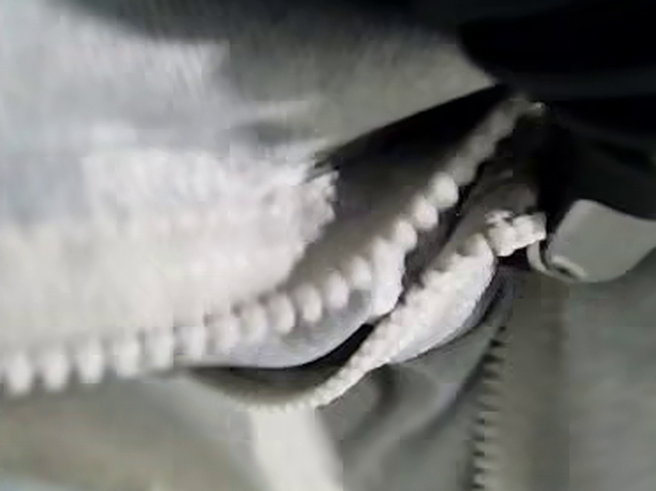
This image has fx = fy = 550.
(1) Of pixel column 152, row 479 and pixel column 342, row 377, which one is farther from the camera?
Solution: pixel column 152, row 479
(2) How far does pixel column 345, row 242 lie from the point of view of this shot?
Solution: 3.1 inches
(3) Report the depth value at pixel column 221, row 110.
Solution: 2.6 inches
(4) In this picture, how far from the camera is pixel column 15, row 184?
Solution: 2.5 inches
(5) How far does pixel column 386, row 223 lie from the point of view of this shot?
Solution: 3.1 inches
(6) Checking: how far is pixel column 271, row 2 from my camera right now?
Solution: 2.5 inches
